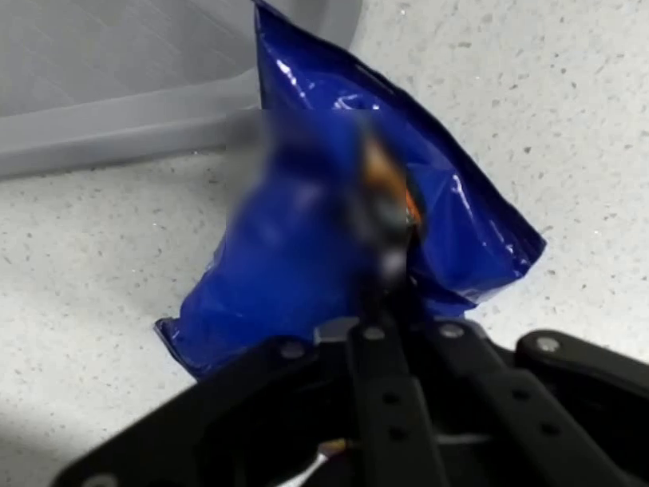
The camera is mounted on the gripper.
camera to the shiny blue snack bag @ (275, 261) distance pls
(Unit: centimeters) 15.7 cm
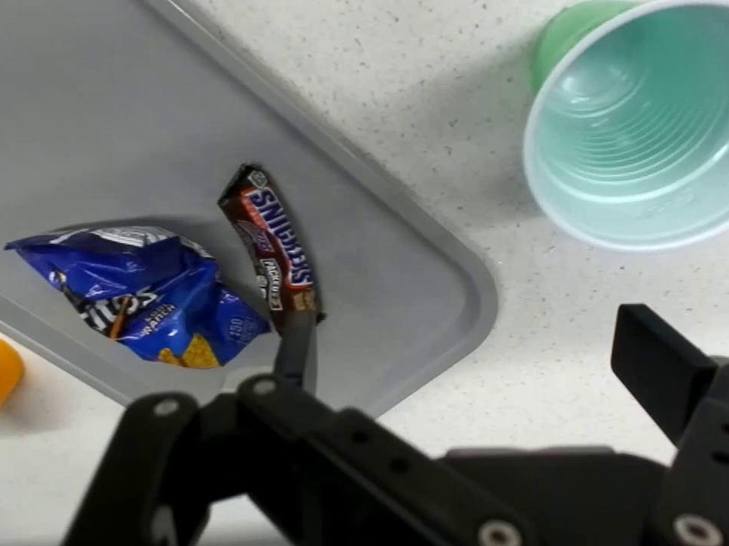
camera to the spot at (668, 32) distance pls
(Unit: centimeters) 25.8 cm
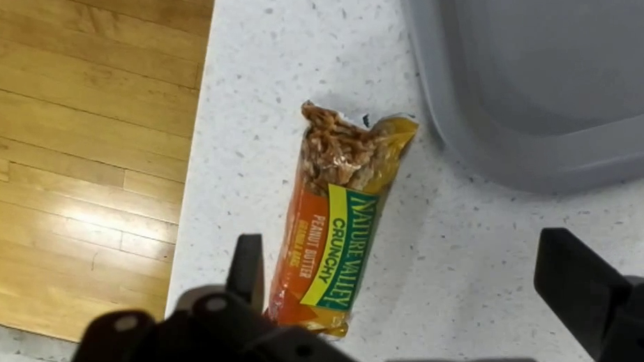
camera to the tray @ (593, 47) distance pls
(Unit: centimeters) 21.4 cm
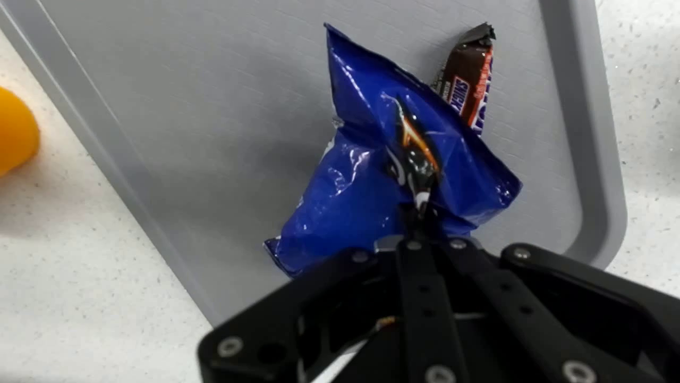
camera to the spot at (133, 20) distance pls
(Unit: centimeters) 23.0 cm
